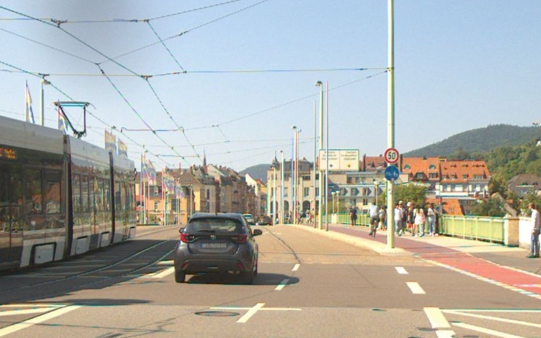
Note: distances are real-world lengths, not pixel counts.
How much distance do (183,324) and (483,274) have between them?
13672mm

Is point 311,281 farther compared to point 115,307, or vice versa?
point 311,281

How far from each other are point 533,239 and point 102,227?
15.0 metres

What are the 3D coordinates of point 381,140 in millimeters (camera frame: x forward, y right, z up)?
(38864, 4359, 1081)

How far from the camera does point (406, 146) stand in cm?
3868

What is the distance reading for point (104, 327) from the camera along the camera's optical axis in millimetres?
13072

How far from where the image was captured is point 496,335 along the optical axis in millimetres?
12791

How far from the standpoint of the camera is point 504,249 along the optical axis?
117 feet

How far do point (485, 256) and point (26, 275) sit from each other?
1671cm

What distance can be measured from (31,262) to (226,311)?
35.8 ft

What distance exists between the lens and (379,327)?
44.8 ft

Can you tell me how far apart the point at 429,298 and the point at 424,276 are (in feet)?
20.1

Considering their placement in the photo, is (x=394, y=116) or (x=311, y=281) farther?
(x=394, y=116)

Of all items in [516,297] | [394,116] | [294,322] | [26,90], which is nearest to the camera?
[294,322]

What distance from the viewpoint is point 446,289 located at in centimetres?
2056

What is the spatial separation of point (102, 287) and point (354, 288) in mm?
5184

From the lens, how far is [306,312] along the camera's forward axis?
15472 mm

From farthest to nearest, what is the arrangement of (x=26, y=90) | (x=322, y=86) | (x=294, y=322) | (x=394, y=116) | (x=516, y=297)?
(x=322, y=86) > (x=26, y=90) > (x=394, y=116) > (x=516, y=297) > (x=294, y=322)

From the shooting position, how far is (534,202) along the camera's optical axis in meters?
33.9

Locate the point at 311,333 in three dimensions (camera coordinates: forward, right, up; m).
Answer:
(12.94, 0.54, -2.06)

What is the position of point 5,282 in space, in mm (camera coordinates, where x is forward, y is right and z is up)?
(20924, -5609, -2299)

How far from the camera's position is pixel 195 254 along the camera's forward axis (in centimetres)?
2073

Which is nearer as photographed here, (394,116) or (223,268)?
(223,268)
